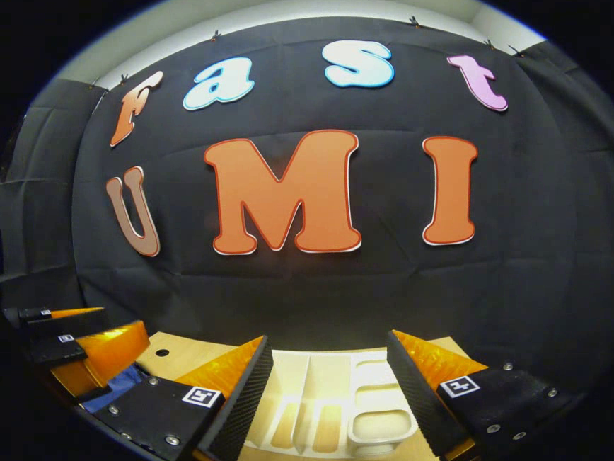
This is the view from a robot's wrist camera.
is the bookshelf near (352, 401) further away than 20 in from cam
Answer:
No.
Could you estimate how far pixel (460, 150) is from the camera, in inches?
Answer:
About 16.6 in from the camera.
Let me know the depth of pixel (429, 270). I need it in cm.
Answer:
Estimated at 49.6 cm.
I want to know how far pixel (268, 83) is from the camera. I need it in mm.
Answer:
I'd estimate 480 mm.
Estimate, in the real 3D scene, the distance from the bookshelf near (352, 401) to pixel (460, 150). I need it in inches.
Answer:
Estimated: 24.6 in.
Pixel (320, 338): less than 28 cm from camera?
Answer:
No.
